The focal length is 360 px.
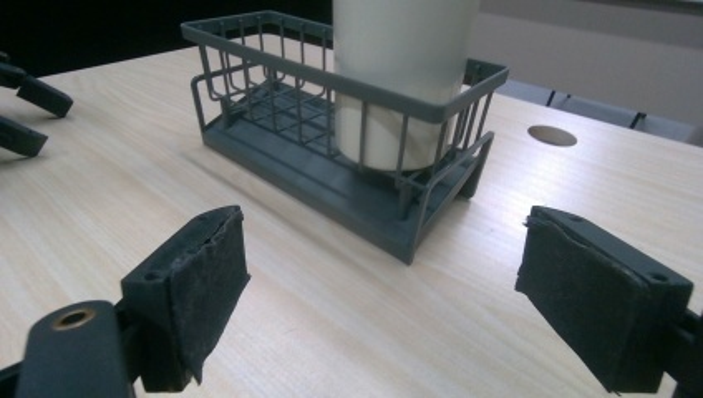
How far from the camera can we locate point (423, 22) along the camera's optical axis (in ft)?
0.562

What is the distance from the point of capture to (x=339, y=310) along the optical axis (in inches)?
7.79

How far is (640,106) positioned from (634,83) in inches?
3.58

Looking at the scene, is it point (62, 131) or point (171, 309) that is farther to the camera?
point (62, 131)

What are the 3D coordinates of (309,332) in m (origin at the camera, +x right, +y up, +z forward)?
(-0.022, -0.069, 0.186)

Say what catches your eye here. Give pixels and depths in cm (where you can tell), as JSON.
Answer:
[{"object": "dark basket", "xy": [249, 92]}, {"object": "tumbler", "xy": [398, 50], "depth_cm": 17.9}]

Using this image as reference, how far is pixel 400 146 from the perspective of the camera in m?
0.200

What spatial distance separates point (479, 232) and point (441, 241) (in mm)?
31

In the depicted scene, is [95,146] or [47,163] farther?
[95,146]

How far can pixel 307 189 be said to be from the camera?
0.859 feet

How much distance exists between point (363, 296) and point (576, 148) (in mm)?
296

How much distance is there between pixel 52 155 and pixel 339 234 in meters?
0.267

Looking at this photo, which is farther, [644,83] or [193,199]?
[644,83]

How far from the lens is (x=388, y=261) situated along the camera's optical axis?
0.228m

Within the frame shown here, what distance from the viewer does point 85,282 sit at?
20.4 centimetres

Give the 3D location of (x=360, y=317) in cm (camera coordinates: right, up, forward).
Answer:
(0.5, -6.4, 19.5)

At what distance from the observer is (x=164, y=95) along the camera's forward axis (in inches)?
16.73

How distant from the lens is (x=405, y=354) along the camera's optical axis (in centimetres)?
17.9
